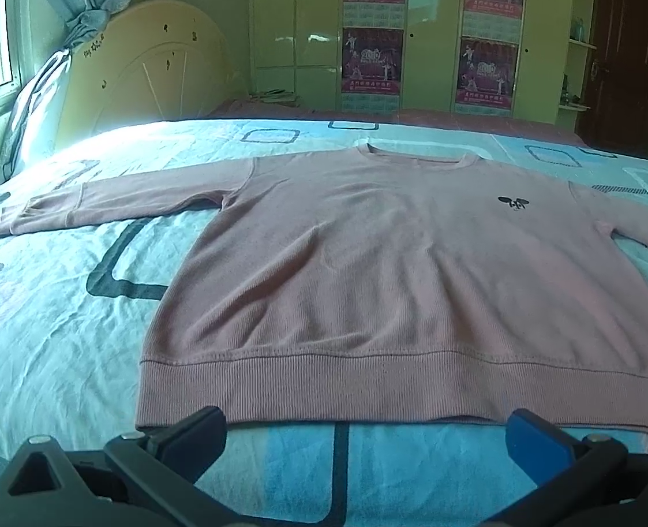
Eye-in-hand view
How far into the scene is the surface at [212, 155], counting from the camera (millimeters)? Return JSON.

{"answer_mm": 717}

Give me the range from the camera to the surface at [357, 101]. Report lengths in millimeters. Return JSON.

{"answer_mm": 2701}

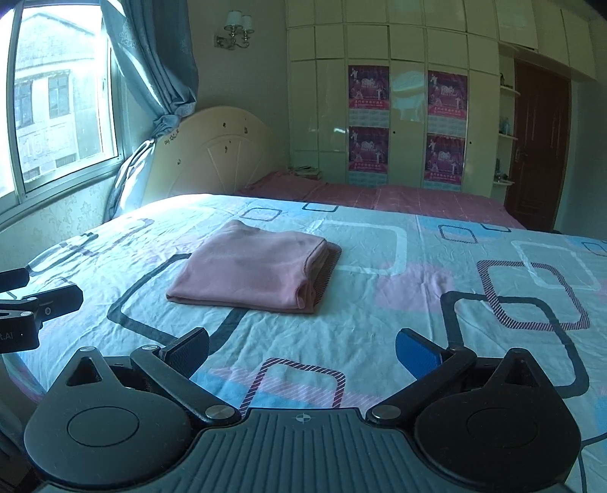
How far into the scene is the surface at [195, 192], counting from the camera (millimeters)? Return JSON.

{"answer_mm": 1463}

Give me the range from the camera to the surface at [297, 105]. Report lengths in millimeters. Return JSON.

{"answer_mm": 2496}

